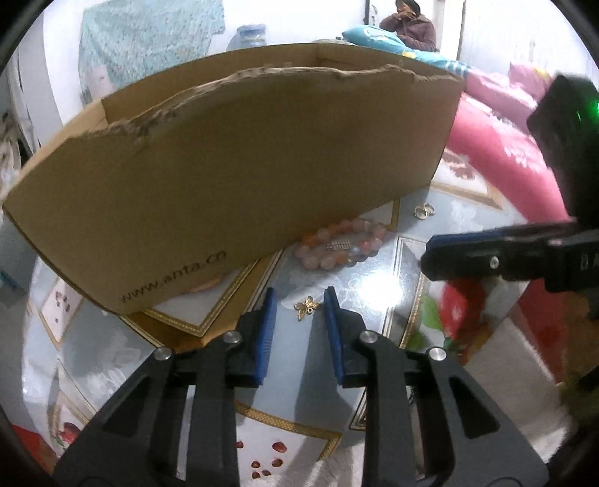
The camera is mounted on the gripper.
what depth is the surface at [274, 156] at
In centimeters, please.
Estimated at 9.6 cm.
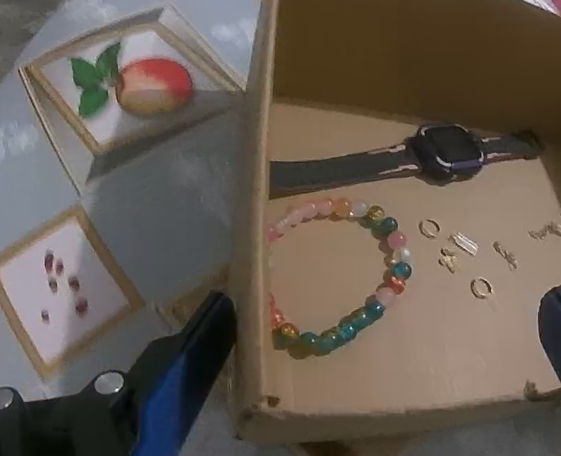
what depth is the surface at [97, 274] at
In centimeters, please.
Estimated at 19.8 cm.
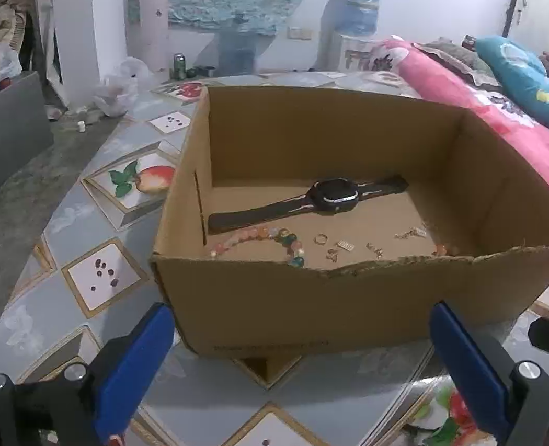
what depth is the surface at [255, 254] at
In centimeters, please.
Estimated at 28.4 cm.
